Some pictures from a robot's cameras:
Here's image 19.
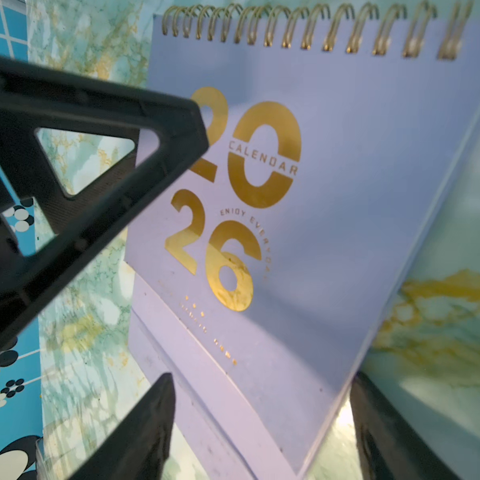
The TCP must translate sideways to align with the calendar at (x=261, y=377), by 2 millimetres right.
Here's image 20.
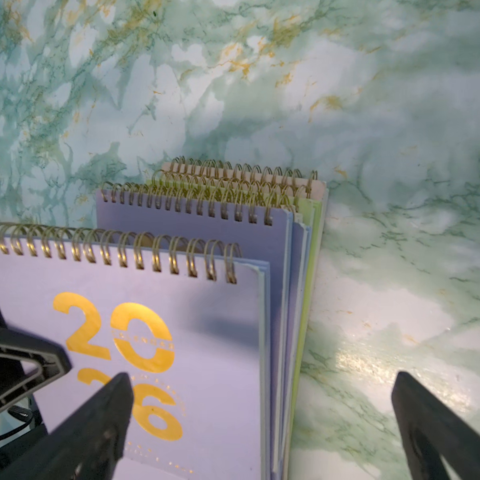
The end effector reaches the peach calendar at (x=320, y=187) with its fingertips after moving 40 millimetres right, 38 millimetres up and 100 millimetres forward.
